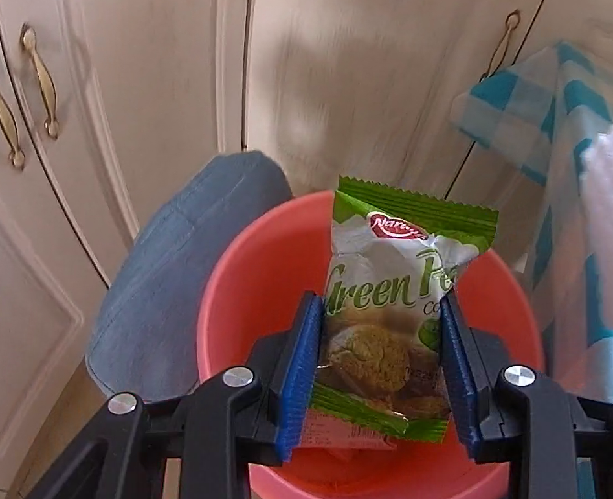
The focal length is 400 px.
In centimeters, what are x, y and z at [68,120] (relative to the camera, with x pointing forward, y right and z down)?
(36.8, -27.0, -12.8)

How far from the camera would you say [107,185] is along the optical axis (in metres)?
0.485

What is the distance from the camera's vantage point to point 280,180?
0.378 meters

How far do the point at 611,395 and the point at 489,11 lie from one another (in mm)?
484

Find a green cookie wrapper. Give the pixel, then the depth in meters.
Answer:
(386, 271), 0.116 meters

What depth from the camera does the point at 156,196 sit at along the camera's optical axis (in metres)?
0.615

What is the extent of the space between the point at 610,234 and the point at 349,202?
88 mm

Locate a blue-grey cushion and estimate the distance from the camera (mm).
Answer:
(177, 271), 280 mm

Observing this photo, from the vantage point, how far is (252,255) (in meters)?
0.254

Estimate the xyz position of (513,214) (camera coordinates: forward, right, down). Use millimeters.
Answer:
(637, 366, -57)

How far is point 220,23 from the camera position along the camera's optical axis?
528 mm

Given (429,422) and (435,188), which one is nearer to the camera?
(429,422)

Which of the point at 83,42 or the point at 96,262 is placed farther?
the point at 96,262

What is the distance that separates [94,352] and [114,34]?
331 mm

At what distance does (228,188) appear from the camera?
31.6 cm

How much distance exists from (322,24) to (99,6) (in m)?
0.342

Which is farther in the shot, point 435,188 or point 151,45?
point 435,188

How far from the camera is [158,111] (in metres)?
0.516

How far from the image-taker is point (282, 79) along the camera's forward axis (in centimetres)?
64.8
